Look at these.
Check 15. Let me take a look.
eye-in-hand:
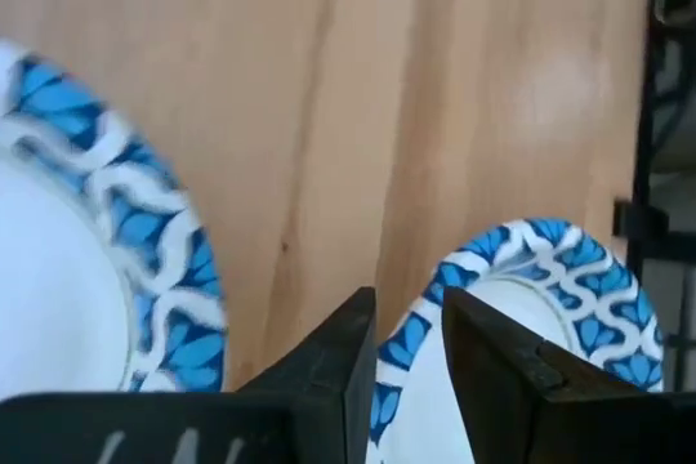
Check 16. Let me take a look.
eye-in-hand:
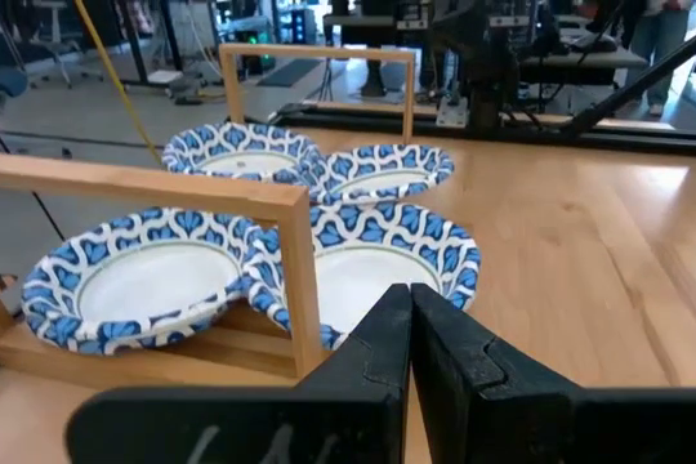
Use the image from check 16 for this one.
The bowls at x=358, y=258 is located 280 millimetres from the end effector's fingertips.
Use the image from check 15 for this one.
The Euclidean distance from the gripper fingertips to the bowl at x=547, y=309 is 151 millimetres.
